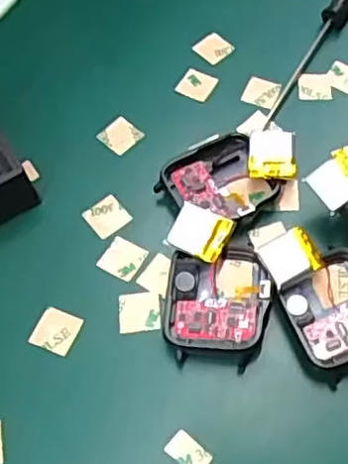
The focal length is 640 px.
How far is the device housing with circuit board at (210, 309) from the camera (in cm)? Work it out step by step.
Edges: (237, 246), (238, 374)
Physical size ≈ 4.8 cm
Size in pixels = √((238 − 237)² + (374 − 246)²) = 128 px
Distance = focal length × physical size ÷ size in pixels = 640 × 4.8 ÷ 128 = 24.0 cm
